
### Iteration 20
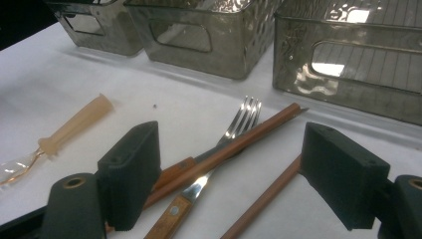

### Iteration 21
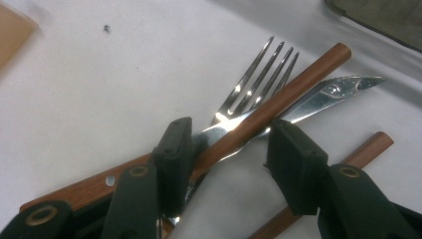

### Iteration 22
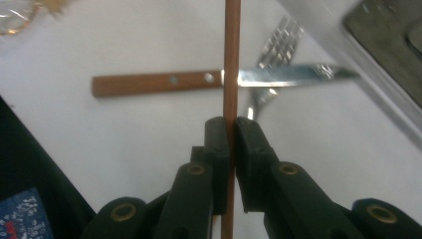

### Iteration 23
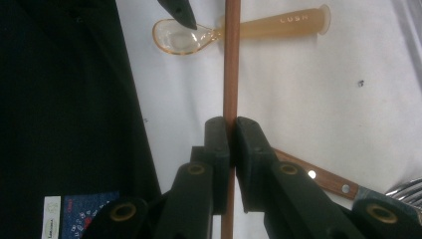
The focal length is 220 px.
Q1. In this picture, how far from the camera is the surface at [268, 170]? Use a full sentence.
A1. In this image, the depth of the surface at [268, 170] is roughly 2.8 inches.

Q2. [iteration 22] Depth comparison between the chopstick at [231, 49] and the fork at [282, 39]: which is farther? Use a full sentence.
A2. As for the chopstick at [231, 49] and the fork at [282, 39], the farther away is the fork.

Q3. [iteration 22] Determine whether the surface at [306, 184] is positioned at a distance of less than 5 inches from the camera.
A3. yes

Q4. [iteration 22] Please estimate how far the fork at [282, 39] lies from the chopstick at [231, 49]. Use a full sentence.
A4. A straight line from the fork at [282, 39] to the chopstick at [231, 49] would be 4.3 inches long.

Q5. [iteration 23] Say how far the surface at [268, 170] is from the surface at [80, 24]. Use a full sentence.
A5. distance from the surface at [268, 170] to the surface at [80, 24] is roughly 7.4 inches

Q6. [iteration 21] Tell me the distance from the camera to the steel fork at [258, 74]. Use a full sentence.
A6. Looking through the camera, the steel fork at [258, 74] is about 4.6 inches away.

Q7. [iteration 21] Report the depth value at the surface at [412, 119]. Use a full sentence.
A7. The distance between the lens and the surface at [412, 119] is 4.1 inches.

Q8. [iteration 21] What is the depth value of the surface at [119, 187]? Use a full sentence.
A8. Seen from the camera, the surface at [119, 187] lies at a depth of 2.3 inches.

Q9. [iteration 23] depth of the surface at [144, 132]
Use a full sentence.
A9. Looking through the camera, the surface at [144, 132] is about 6.4 inches away.

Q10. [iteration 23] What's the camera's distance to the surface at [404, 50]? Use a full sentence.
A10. Relative to the camera, the surface at [404, 50] sits at a depth of 6.8 inches.

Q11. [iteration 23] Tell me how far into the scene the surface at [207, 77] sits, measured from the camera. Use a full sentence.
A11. The distance between the camera and the surface at [207, 77] comes out to 6.5 inches.

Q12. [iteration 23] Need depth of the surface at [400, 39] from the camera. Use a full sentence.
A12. The camera is separated from the surface at [400, 39] by 6.8 inches.

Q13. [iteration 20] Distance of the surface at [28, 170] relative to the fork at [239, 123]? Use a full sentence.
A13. The actual distance between the fork at [239, 123] and the surface at [28, 170] is close to 8.1 inches.

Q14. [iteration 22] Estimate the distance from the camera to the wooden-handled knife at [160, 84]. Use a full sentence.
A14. Measured from the camera, the wooden-handled knife at [160, 84] is 6.3 inches away.

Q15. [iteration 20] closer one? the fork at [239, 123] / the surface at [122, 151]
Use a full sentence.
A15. Of the fork at [239, 123] and the surface at [122, 151], the lower depth value goes to the surface at [122, 151].

